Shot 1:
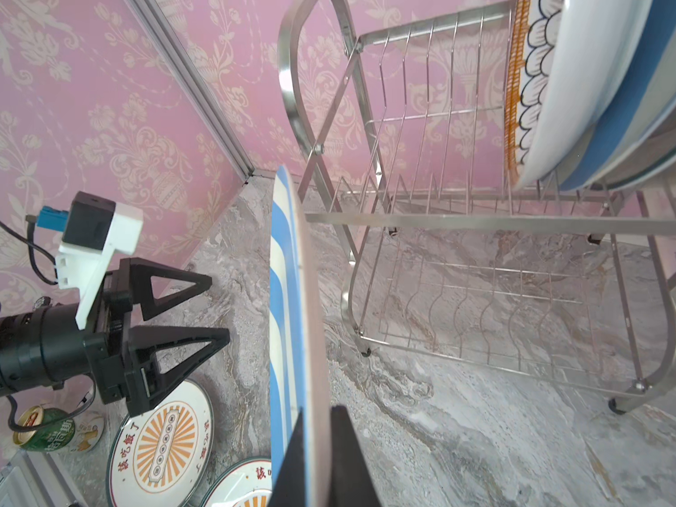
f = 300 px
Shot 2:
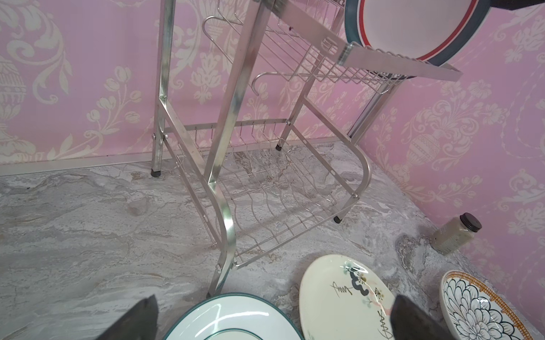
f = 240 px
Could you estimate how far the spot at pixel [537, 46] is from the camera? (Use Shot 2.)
535 millimeters
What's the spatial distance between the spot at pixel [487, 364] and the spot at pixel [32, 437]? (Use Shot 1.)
697 millimeters
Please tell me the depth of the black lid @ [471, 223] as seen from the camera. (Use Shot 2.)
542 millimeters
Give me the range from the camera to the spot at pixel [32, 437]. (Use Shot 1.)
441 millimeters
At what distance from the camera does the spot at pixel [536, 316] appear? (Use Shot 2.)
586 millimeters
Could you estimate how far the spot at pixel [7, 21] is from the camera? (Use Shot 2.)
274 millimeters
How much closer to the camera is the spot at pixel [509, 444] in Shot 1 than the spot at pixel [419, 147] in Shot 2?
358 millimeters
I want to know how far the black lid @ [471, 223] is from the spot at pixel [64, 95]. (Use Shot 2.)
802 millimeters
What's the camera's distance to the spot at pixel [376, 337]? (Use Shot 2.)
383 millimeters
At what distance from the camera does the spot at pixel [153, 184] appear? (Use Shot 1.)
682 millimeters
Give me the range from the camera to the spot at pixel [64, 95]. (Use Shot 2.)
350 millimeters
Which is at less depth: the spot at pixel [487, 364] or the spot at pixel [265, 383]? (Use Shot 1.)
the spot at pixel [487, 364]
